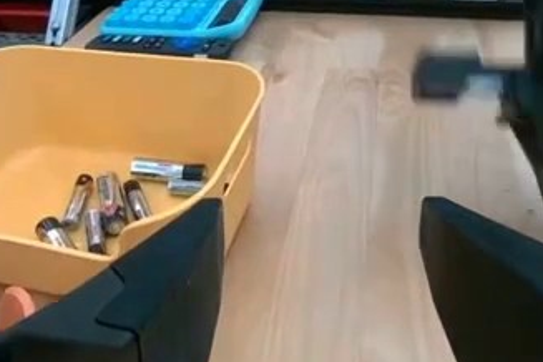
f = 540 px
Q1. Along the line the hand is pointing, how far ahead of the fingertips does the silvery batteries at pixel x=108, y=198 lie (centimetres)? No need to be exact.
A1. 19 cm

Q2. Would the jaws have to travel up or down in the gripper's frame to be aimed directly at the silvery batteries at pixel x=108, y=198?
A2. down

